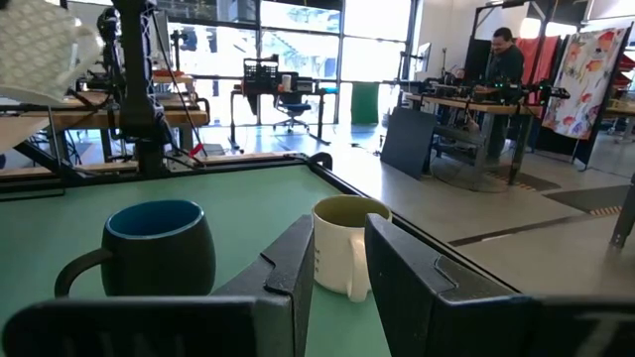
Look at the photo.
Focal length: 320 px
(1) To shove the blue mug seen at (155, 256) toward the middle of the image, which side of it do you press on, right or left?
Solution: left
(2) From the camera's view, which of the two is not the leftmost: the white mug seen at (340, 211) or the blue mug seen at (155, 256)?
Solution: the white mug
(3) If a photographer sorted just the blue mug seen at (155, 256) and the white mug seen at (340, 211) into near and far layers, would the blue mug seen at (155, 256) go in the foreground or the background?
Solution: the foreground
